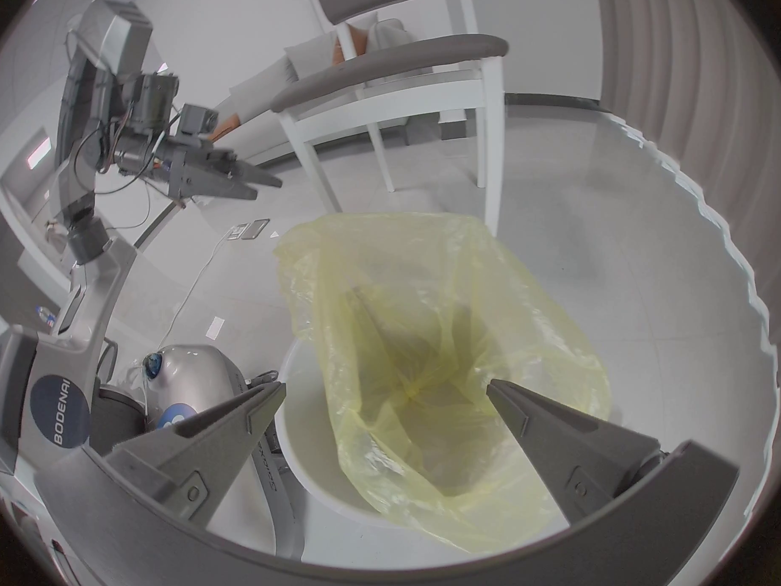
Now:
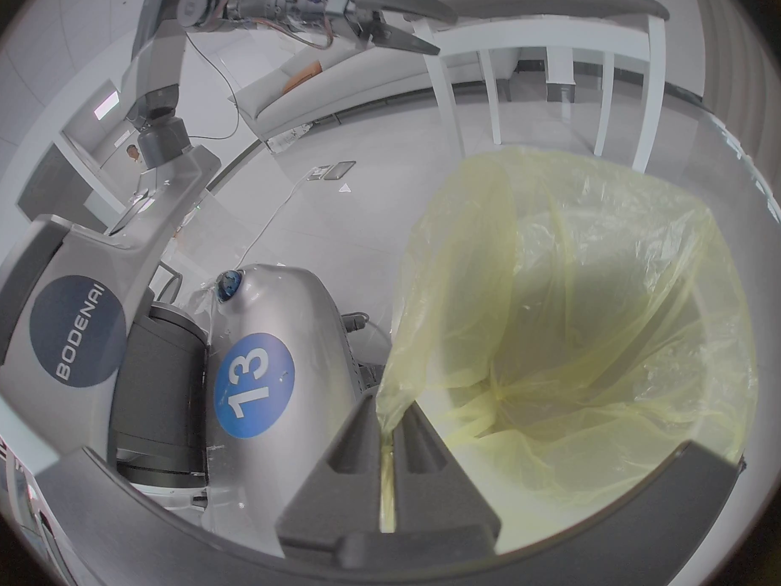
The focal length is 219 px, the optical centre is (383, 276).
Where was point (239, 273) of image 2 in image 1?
[160, 355]
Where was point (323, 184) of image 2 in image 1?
[241, 244]
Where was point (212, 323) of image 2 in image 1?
[146, 397]
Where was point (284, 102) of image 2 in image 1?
hidden
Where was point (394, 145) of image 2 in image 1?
[304, 199]
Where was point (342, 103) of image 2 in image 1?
[259, 157]
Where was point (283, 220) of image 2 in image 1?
[206, 282]
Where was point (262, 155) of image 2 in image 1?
[186, 210]
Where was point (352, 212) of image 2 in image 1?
[265, 272]
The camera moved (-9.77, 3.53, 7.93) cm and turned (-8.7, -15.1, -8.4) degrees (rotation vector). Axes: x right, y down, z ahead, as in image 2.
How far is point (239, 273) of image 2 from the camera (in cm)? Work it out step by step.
Same point in image 1: (160, 355)
Lens distortion: too large to triangulate
Depth by eye ≈ 25.1 cm
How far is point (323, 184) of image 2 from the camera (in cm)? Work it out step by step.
Same point in image 1: (241, 244)
Lens distortion: too large to triangulate
Depth by eye ≈ 90.4 cm
